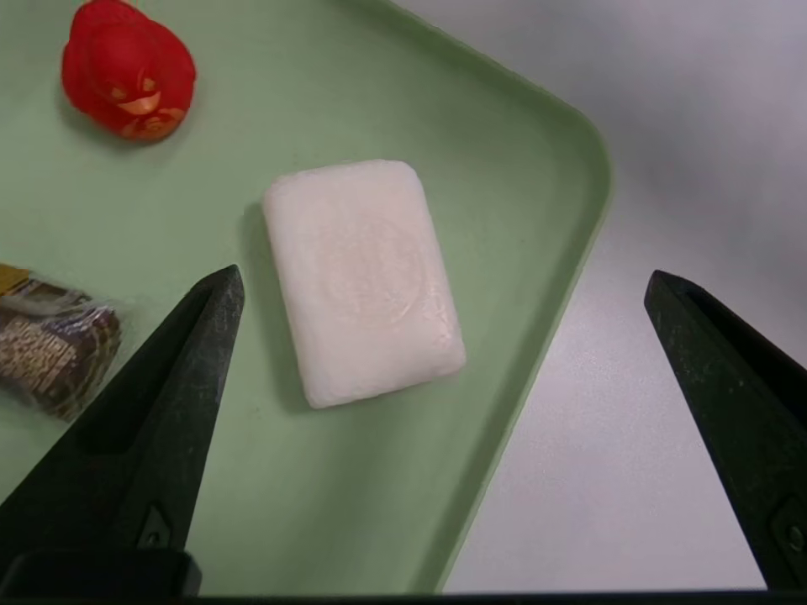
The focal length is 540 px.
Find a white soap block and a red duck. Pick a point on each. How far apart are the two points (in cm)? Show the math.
White soap block: at (364, 282), depth ≈ 18.9 cm
Red duck: at (127, 72), depth ≈ 17.7 cm
Difference across the image ≈ 10.4 cm
Depth difference = 18.9 - 17.7 = 1.2 cm
Distance = √(difference across the image² + depth difference²) = √(10.4² + 1.2²) = 10.5 cm
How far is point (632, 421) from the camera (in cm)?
22.7
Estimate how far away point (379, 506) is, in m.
0.203
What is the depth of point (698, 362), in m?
0.101
